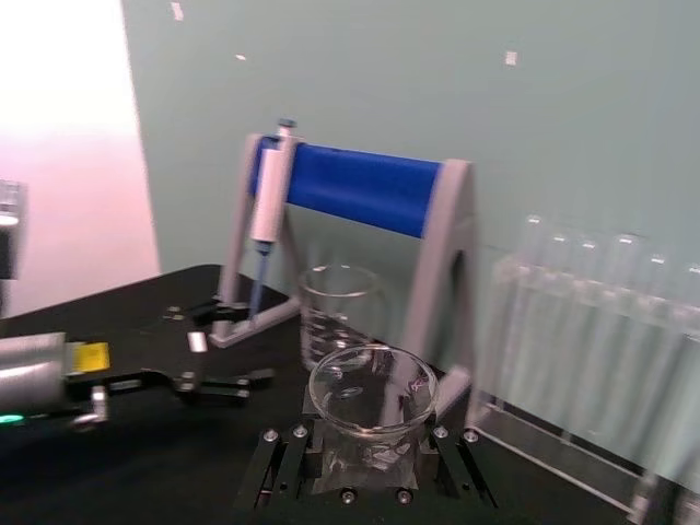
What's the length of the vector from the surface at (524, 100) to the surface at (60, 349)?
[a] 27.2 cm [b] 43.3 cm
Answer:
[b]
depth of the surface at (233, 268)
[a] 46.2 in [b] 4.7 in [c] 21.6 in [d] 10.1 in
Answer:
[c]
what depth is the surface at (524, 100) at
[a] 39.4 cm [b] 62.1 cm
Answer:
[a]
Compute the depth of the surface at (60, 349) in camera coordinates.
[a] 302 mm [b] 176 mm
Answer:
[a]
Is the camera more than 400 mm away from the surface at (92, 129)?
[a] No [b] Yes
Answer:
[b]
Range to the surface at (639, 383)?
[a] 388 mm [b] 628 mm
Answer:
[a]
